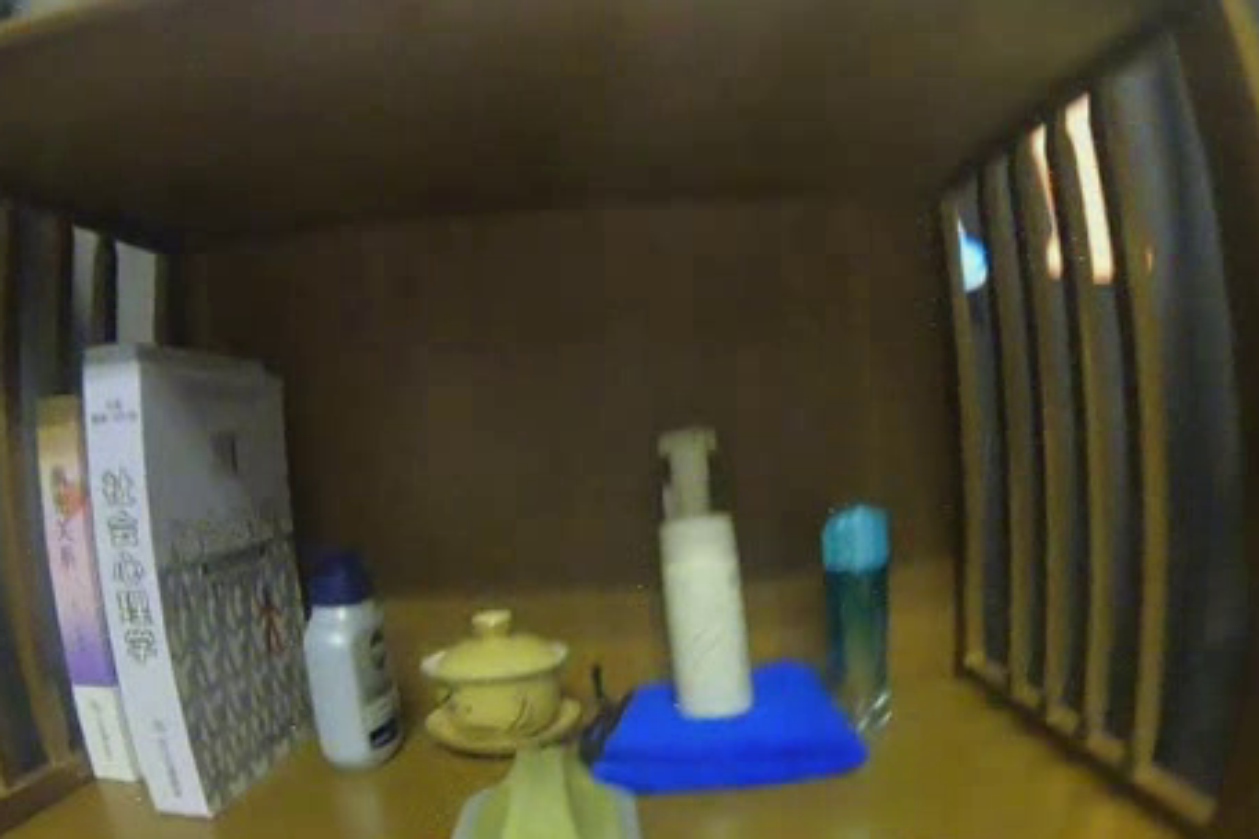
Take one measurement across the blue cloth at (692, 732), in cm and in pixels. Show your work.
Physical size ≈ 12.1 cm
Endpoints: (605, 744), (841, 714)
Size in the image = √((841 − 605)² + (744 − 714)²) = 238 px
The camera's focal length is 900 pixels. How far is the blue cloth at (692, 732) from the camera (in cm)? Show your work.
Depth = focal length × physical size ÷ size in the image = 900 × 12.1 ÷ 238 = 45.8 cm
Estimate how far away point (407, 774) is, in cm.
44.2
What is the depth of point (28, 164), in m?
0.324
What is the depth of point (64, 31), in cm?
21.9
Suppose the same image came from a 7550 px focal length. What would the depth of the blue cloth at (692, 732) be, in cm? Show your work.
Depth = focal length × physical size ÷ size in the image = 7550 × 12.1 ÷ 238 = 383.8 cm
